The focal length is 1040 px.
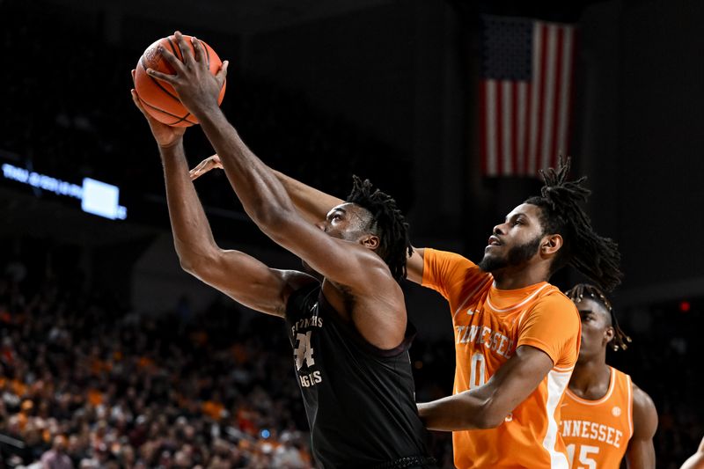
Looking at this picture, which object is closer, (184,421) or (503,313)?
(503,313)

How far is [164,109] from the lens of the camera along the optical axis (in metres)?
3.82

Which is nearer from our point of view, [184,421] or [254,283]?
[254,283]

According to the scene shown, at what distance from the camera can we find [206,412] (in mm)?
16000

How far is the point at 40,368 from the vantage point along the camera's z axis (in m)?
14.2

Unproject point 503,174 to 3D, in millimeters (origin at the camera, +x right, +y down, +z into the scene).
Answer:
(2746, -1082, 18891)

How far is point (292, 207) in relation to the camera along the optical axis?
352 cm

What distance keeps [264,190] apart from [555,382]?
1.51m

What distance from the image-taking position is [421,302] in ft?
72.2

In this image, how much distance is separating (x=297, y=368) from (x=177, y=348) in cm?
1453

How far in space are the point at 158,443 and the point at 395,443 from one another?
9033mm

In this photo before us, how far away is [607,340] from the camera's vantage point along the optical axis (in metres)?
5.66

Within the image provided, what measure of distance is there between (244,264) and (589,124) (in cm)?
1711

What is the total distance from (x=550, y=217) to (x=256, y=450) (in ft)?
31.1

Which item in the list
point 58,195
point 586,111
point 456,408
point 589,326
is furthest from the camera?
point 586,111

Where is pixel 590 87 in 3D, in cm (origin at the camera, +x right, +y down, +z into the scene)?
(464, -287, 2036)

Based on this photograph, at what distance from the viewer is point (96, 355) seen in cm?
1572

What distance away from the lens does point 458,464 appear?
4164 mm

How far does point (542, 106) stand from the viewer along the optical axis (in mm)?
18703

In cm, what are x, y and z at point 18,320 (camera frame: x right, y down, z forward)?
(-507, 131, 1591)

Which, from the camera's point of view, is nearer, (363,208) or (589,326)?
(363,208)

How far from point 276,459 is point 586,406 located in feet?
26.0

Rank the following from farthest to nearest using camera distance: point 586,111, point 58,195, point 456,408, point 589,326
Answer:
point 586,111 → point 58,195 → point 589,326 → point 456,408
